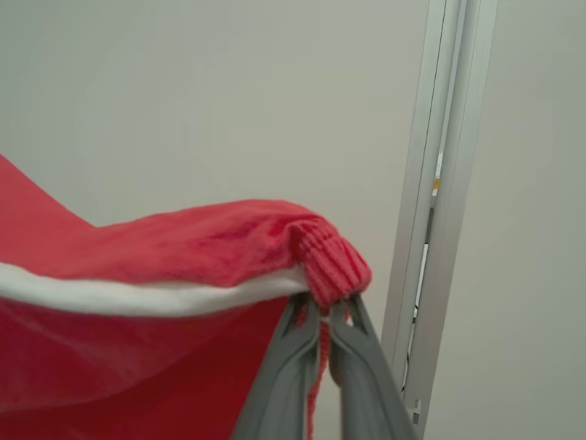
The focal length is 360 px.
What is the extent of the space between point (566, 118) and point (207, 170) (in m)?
0.448

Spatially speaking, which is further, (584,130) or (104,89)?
(104,89)

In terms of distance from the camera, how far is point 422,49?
418mm

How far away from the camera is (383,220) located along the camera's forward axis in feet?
1.447

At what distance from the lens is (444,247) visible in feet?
1.388

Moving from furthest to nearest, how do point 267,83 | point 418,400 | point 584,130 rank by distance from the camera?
1. point 267,83
2. point 418,400
3. point 584,130

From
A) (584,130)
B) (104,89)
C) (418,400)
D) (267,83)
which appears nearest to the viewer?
(584,130)

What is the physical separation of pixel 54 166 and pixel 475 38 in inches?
25.58

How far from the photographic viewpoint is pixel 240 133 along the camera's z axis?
50.3cm

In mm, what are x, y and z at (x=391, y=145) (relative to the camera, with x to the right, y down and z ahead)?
(119, -89, 432)

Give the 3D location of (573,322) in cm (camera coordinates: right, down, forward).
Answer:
(30.9, 11.2, 36.0)

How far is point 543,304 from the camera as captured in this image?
0.376 m

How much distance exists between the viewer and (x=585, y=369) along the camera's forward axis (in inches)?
13.81

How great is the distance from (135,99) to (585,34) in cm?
58.0

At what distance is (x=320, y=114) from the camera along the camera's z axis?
1.513 feet

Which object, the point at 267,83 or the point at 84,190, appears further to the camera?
the point at 84,190

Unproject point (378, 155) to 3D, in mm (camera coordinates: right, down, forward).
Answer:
(105, -79, 438)

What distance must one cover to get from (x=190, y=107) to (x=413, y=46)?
0.307 meters

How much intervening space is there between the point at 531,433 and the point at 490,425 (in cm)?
4.5

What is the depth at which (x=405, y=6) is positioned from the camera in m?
0.421

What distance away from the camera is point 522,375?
0.380 m

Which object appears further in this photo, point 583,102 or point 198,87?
point 198,87

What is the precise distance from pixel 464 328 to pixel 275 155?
0.325 metres
